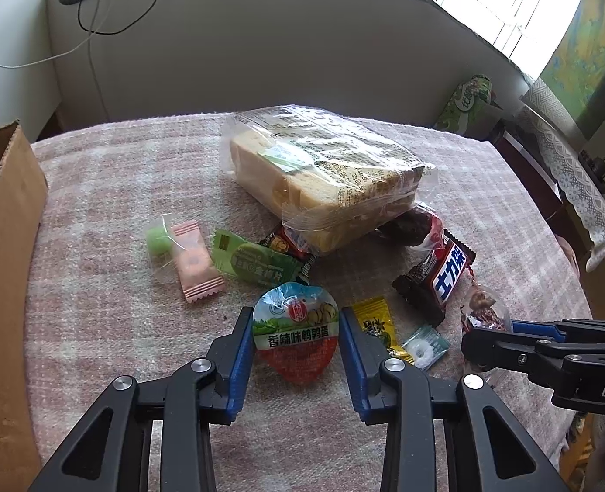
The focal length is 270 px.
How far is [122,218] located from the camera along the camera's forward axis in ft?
0.462

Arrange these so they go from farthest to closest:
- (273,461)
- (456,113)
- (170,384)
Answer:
(456,113) → (273,461) → (170,384)

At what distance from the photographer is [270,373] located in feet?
0.391

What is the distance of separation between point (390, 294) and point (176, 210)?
0.469 ft

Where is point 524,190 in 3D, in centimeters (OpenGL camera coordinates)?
(35.0, 8.7, -31.0)

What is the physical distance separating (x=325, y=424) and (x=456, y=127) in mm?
907

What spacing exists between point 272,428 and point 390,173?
0.132m

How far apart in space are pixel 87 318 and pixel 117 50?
0.564 metres

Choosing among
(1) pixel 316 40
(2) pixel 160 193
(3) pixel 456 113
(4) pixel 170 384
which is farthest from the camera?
(3) pixel 456 113

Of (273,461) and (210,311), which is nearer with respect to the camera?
(273,461)

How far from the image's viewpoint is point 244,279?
140 mm

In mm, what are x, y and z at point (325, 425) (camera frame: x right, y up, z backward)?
(12, -87, -109)

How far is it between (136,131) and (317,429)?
0.249m

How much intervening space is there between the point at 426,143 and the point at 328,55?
41.6 cm

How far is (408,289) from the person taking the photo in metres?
0.152

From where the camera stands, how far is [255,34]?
42.8 cm

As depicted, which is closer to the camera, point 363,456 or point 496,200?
point 363,456

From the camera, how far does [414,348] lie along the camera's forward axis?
13.8 centimetres

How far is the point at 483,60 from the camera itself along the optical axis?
0.558 meters

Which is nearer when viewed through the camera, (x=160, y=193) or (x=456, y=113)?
(x=160, y=193)

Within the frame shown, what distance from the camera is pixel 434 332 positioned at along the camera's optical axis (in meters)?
0.146

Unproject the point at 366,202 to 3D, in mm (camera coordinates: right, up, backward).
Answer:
(28, 19, -116)

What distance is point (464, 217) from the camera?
0.221 meters
